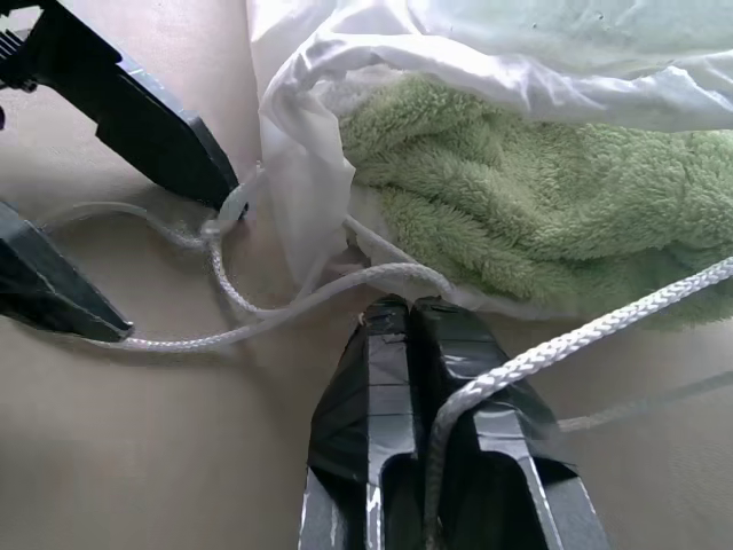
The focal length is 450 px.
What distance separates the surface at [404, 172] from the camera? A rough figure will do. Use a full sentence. The distance between the lens and the surface at [404, 172] is 109 millimeters.
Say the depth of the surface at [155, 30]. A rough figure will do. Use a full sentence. Looking through the camera, the surface at [155, 30] is about 192 millimeters away.
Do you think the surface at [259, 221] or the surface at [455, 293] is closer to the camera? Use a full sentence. The surface at [259, 221] and the surface at [455, 293] differ in depth, and the closer of them is the surface at [455, 293].
